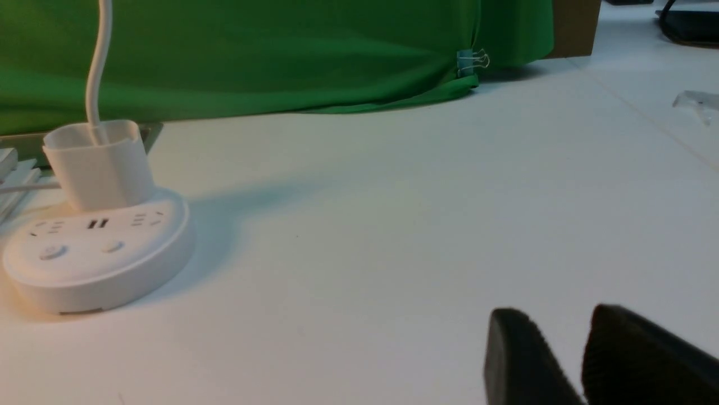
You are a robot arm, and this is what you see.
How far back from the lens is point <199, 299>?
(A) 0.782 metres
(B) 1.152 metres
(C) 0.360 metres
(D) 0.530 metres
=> (C) 0.360 metres
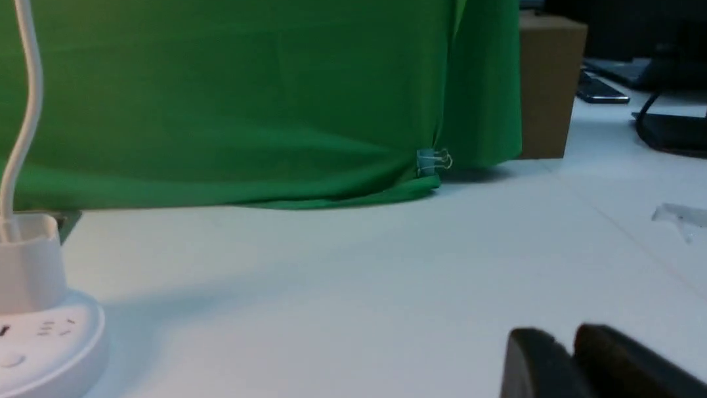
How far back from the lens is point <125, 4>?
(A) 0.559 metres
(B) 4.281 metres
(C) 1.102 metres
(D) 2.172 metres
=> (A) 0.559 metres
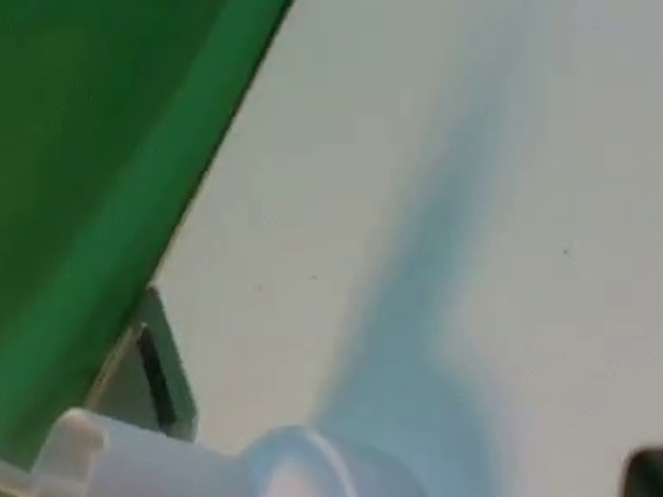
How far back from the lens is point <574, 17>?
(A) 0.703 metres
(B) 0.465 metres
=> (B) 0.465 metres
